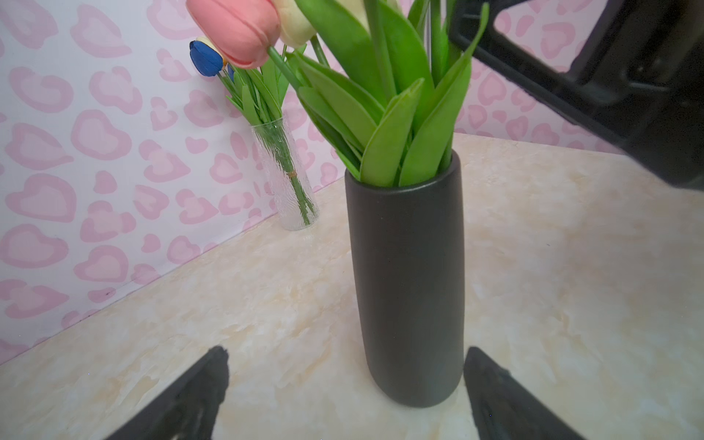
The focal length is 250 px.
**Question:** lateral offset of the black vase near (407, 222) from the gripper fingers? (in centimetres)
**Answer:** right by 3.6 cm

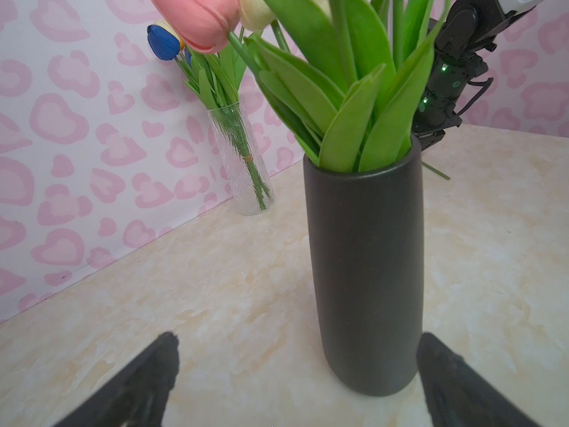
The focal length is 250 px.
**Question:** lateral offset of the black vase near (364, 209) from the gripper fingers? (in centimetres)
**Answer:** right by 3.9 cm

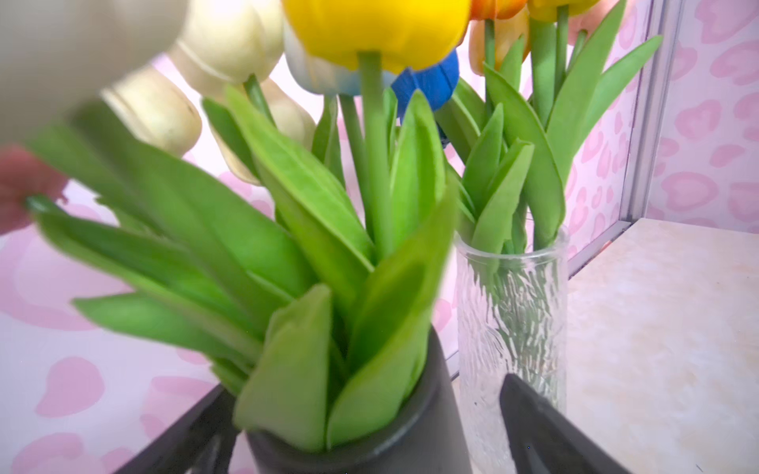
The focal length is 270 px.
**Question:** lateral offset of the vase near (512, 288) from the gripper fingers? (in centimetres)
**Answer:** right by 9.0 cm

